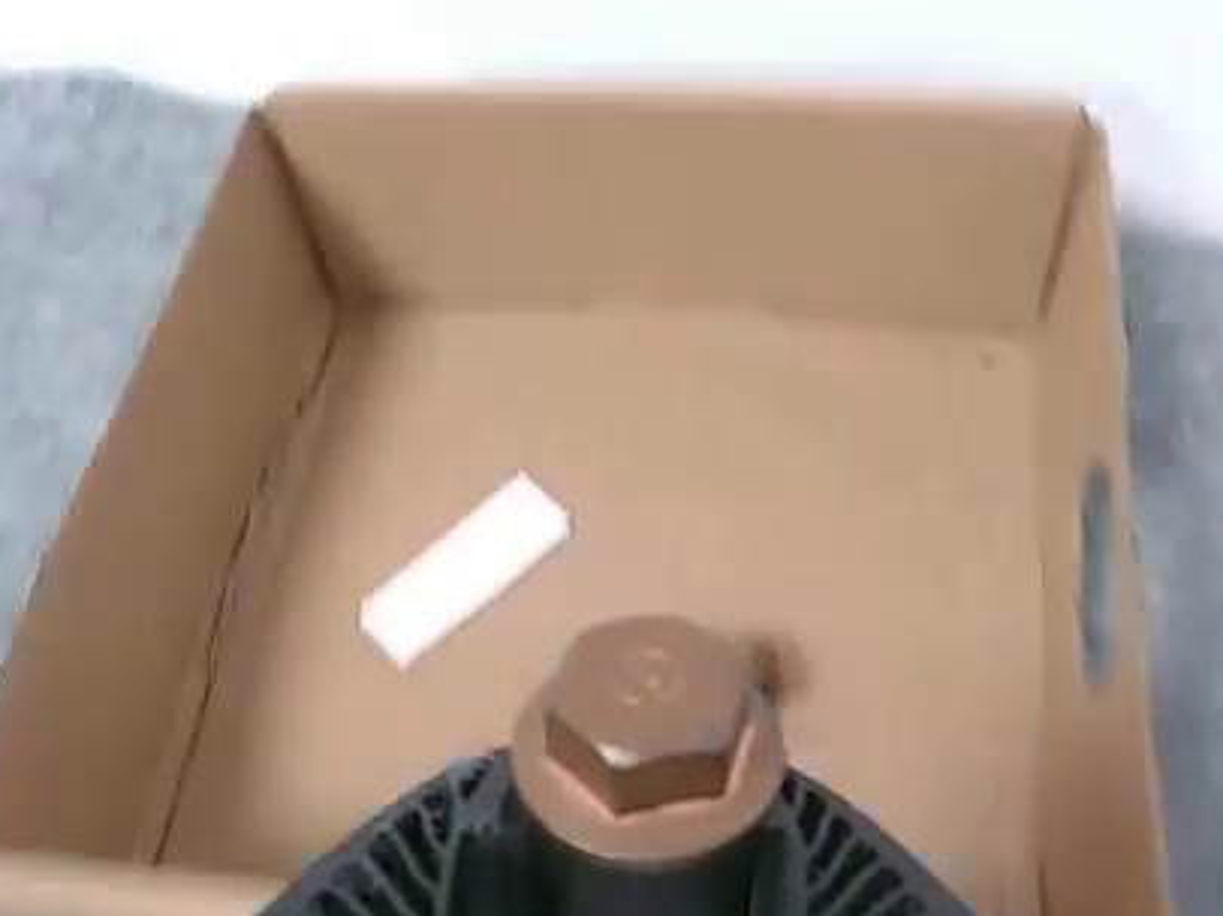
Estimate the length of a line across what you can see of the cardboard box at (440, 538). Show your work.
Real span: about 19.7 cm
Edges: (63, 527), (1138, 560)
Span in pixels = sqrt((1138 - 63)^2 + (560 - 527)^2) = 1076 px
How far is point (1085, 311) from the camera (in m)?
0.288
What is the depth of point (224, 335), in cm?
30.4
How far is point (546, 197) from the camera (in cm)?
32.5
